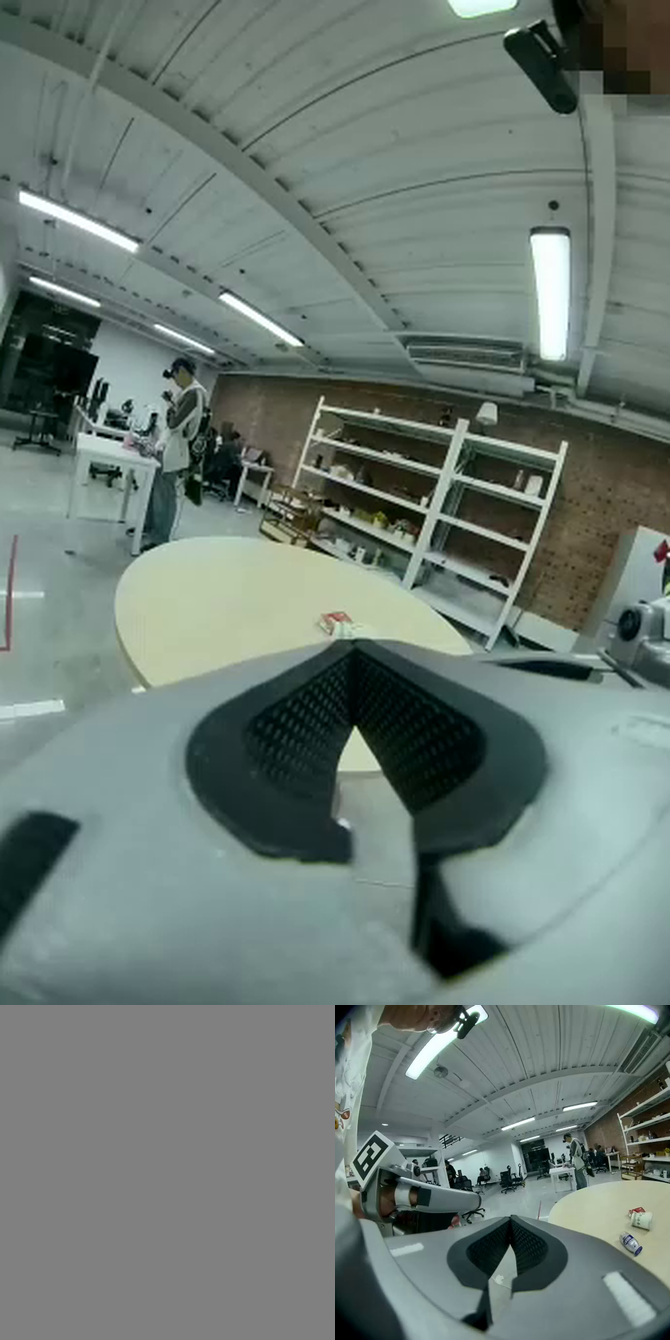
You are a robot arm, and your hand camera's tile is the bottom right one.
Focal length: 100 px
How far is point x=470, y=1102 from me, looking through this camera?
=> 224.6 cm
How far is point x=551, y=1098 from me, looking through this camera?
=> 250.7 cm
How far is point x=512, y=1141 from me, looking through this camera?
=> 532.4 cm
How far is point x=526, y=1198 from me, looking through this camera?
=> 302.4 cm
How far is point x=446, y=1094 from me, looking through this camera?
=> 173.6 cm
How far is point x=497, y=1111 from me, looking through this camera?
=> 293.7 cm
